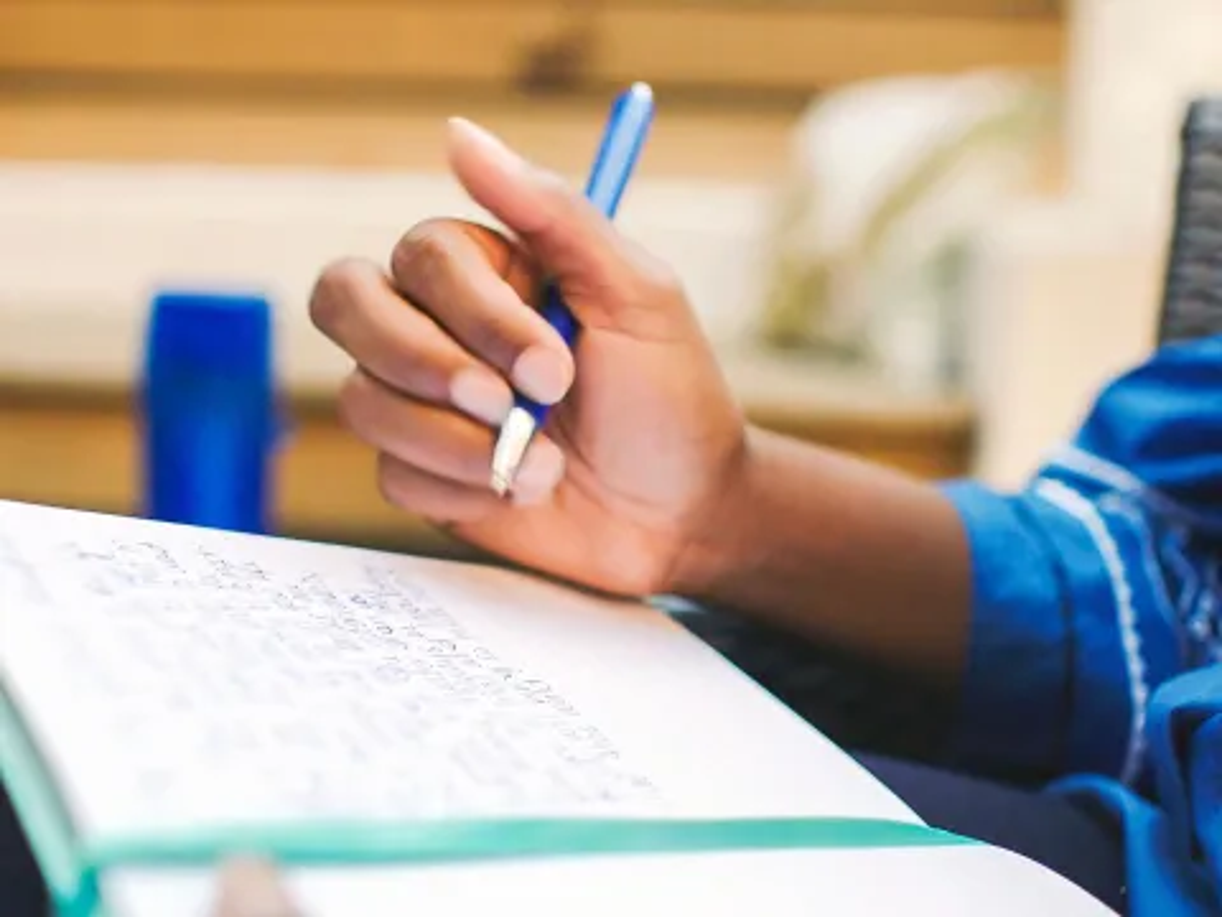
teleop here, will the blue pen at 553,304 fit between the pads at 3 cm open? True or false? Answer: true
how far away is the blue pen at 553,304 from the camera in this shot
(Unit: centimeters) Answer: approximately 87.0 cm
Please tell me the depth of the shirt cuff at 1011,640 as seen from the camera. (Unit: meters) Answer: approximately 0.929 m
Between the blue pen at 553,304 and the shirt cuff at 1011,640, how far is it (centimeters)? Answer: approximately 19.8 cm
